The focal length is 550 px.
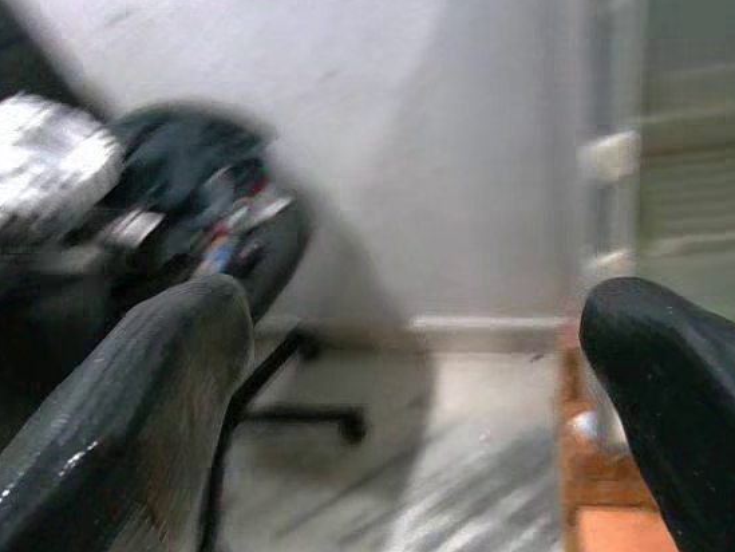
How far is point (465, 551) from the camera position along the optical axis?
87.1cm

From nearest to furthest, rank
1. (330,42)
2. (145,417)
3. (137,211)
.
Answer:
(145,417) → (137,211) → (330,42)

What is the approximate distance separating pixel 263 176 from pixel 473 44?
1.369 ft

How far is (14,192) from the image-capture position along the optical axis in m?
0.712

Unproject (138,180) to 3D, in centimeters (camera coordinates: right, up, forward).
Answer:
(-34.7, 14.5, 84.1)

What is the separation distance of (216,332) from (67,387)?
2.4 cm

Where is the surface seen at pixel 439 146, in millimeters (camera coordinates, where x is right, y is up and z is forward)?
(128, 232, 982)

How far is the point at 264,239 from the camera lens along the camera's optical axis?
90.4 centimetres

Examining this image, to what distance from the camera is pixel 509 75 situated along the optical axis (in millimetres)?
895

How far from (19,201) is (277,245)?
0.356m

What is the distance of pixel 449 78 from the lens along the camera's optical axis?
0.920 meters

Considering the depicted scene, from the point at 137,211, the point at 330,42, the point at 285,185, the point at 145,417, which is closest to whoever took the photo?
the point at 145,417

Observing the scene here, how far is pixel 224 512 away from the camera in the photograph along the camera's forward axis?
1.017m

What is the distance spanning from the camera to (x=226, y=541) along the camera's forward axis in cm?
96.5

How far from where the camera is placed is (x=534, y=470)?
3.123 ft

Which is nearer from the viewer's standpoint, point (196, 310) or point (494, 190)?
point (196, 310)

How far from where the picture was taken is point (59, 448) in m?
0.058

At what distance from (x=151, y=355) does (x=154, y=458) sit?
0.040 feet

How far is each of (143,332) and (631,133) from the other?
52.1 cm

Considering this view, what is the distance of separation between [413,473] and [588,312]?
3.210 feet

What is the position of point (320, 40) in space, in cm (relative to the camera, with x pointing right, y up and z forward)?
(-8.1, 40.3, 94.3)

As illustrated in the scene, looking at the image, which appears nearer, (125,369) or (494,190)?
(125,369)

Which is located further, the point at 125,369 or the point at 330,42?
the point at 330,42
